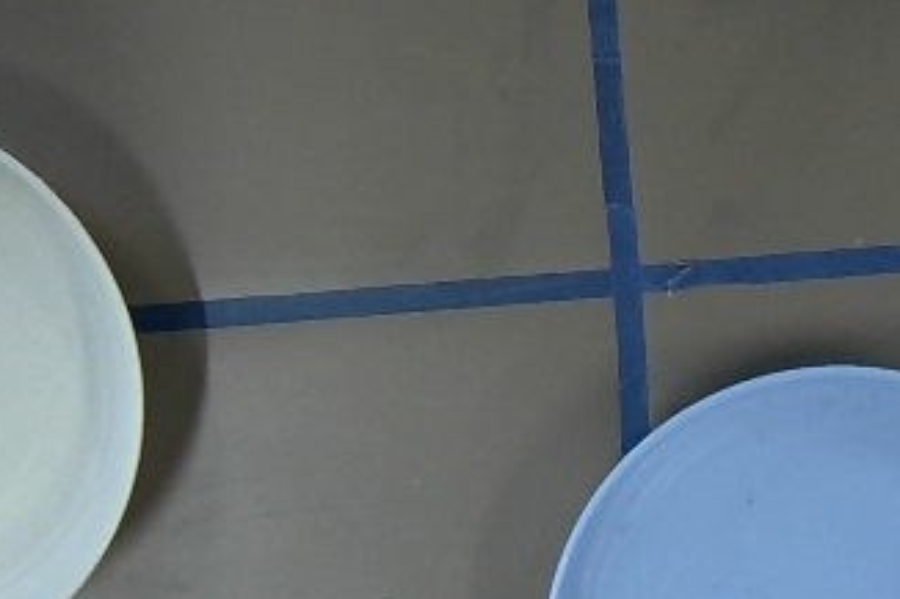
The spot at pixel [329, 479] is 0.0 inches above the tabletop.
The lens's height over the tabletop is 17.7 inches.
